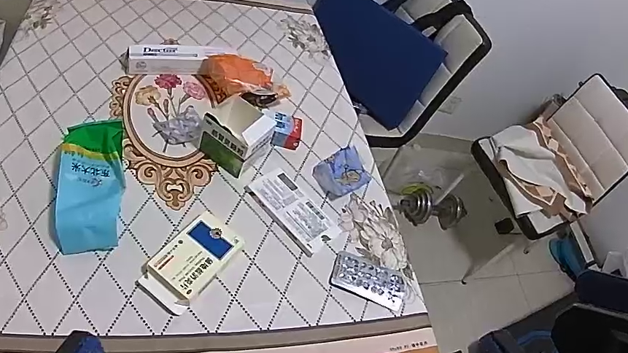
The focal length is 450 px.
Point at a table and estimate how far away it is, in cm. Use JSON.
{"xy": [30, 292], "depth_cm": 49.3}
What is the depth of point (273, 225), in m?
0.674
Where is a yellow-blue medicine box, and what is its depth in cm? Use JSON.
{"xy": [198, 257], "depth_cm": 58.2}
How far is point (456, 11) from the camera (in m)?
1.263
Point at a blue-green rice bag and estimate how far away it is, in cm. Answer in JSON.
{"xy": [90, 186], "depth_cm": 57.0}
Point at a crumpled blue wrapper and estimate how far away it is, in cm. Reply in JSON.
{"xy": [343, 169], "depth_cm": 75.8}
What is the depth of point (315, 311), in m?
0.611
